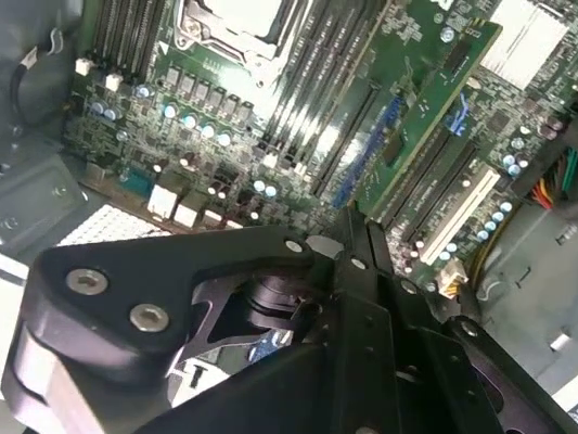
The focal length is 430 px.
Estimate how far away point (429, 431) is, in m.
0.08
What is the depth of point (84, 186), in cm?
30.5
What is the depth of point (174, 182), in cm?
31.6
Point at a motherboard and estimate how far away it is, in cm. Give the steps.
Location: (219, 114)
Edge pixels: (66, 145), (548, 145)
Apparent size = 548 - 66 = 482 px
Physical size: about 35.1 cm
Distance from the camera = focal length * physical size / apparent size = 430 * 35.1 / 482 = 31.3 cm
